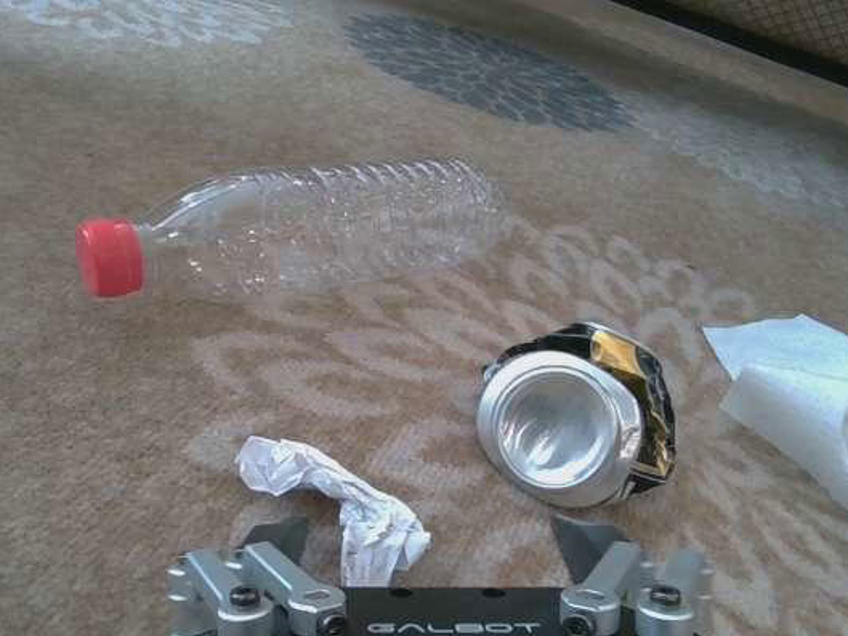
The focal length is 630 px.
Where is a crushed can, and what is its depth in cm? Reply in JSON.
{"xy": [569, 425], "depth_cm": 24.7}
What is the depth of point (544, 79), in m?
0.82
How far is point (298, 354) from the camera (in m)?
0.30
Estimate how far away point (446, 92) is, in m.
0.67
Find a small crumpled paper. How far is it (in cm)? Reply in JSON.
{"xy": [321, 481], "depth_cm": 23.0}
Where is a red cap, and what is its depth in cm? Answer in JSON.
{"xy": [111, 258], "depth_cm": 25.4}
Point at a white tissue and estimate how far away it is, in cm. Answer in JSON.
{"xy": [826, 417], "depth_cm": 31.3}
